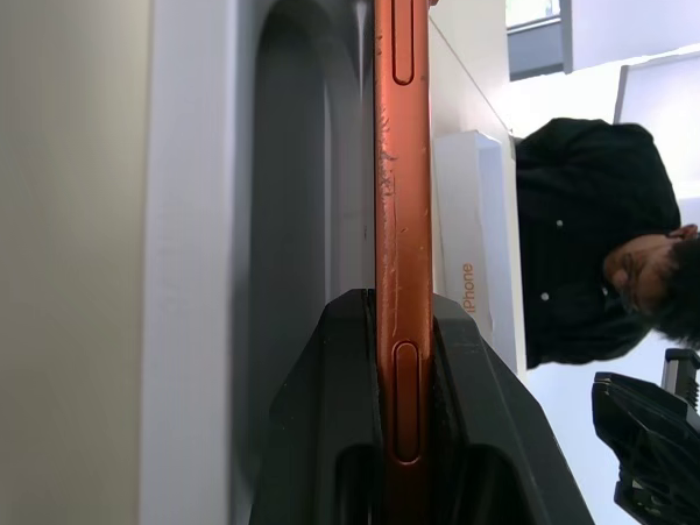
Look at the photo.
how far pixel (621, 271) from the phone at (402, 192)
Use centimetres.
They're about 103.0 cm apart.
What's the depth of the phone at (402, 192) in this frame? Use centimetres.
7.1 cm or so.
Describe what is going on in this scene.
A dark gripper is holding an orange object by its sides, close to the camera, with pale box-like surfaces around it. In the background, a person in a dark shirt is visible, and the view is turned sideways. Another piece of black equipment shows at the right edge.
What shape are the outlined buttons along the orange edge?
They are long and narrow with rounded ends, like a pill.
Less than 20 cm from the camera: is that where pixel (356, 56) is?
yes
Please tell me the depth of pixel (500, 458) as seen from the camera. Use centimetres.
About 5.6 cm from the camera.
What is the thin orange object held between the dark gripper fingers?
A phone, seen edge-on
